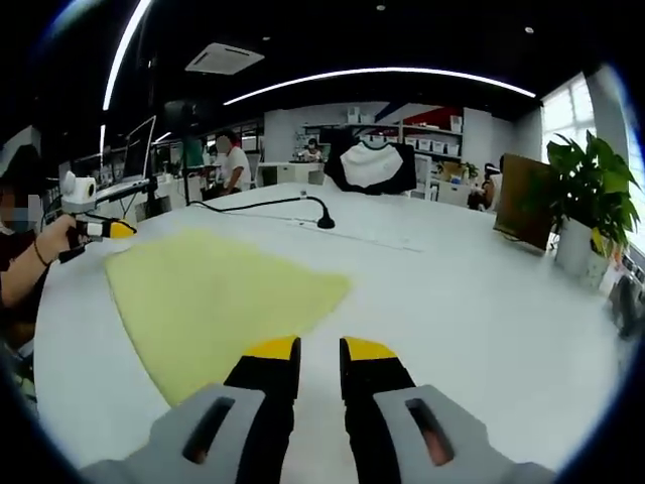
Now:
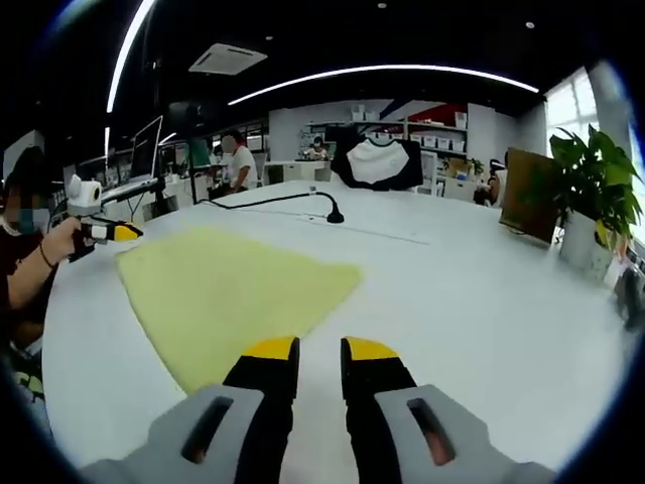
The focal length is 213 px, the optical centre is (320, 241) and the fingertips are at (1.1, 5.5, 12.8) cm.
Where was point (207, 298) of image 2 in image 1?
[195, 305]
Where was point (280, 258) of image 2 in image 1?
[269, 265]
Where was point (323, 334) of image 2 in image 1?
[316, 339]
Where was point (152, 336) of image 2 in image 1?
[137, 343]
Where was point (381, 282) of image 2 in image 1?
[372, 292]
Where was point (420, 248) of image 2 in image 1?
[413, 255]
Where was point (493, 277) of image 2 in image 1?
[487, 286]
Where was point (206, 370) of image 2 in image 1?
[192, 379]
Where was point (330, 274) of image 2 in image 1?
[319, 283]
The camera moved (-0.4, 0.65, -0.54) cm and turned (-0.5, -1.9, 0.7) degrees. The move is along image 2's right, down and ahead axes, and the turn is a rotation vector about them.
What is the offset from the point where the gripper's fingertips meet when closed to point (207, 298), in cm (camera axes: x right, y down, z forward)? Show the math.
Same point in image 1: (195, 305)
Lens distortion: too large to triangulate
Depth by eye ≈ 20.7 cm
Right of the camera ≈ -12.7 cm
Down from the camera ≈ 6.5 cm
From the fingertips = (right, down, depth) - fingertips = (-12.7, 6.5, 20.7) - (1.1, 5.5, 12.8) = (-13.8, 1.0, 7.9) cm
Would closing now pinch that exact spot? no
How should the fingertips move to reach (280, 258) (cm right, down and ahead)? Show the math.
Same point in image 1: (269, 265)
Lens distortion: small
With the camera's turn undone = (269, 265) rotated by (0.5, 1.9, -0.7) degrees = (277, 264)
Parallax in y = 264 - 258 = 6 px, too small to triangulate
Depth by eye ≈ 29.9 cm
Right of the camera = (x - centre x) × depth / focal length = (280 - 320) × 29.9 / 213 = -5.6 cm
Down from the camera = (y - centre y) × depth / focal length = (258 - 241) × 29.9 / 213 = 2.4 cm
From the fingertips = (right, down, depth) - fingertips = (-5.6, 2.4, 29.9) - (1.1, 5.5, 12.8) = (-6.7, -3.1, 17.1) cm
Would closing now pinch that exact spot? no
